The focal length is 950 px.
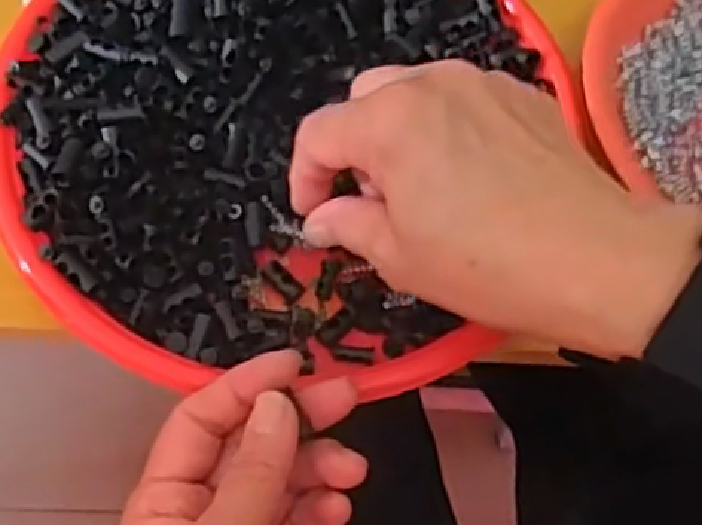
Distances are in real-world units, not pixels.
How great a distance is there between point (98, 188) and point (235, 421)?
4.47 inches

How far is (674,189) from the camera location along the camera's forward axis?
1.355 feet

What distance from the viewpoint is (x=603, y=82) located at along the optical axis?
16.28 inches

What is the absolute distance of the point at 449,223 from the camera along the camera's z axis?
291 millimetres

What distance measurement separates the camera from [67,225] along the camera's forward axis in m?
0.360

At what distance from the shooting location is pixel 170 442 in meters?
0.318

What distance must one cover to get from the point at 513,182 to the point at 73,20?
0.690 feet

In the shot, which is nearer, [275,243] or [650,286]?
[650,286]

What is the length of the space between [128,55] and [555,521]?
327mm

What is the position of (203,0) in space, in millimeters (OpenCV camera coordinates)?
(-62, -107, 402)

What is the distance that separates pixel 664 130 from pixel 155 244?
0.723ft

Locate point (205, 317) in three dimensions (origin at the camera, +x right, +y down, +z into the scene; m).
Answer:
(-0.055, 0.021, 0.356)

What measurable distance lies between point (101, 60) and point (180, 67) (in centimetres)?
3.2

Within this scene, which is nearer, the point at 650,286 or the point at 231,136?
the point at 650,286

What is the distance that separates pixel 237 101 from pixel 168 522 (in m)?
0.179

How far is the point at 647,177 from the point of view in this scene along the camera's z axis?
0.411m

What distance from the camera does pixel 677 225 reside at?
0.905ft

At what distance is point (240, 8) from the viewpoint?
404 mm

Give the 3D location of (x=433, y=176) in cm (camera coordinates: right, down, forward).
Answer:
(2.4, -2.5, 29.4)

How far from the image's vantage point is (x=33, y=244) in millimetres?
358
